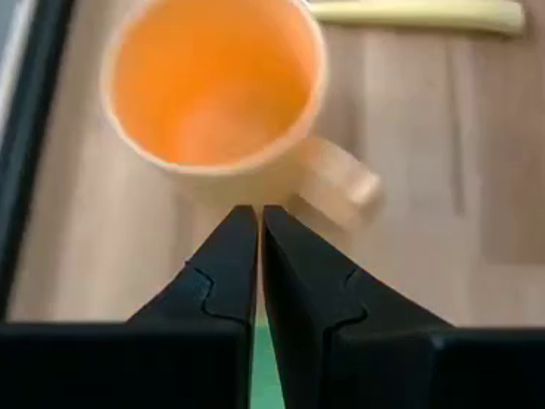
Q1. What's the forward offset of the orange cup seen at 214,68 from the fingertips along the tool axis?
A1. Approx. 143mm.

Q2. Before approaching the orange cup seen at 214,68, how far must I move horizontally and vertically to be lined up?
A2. Jog 14mm left and 11mm up.

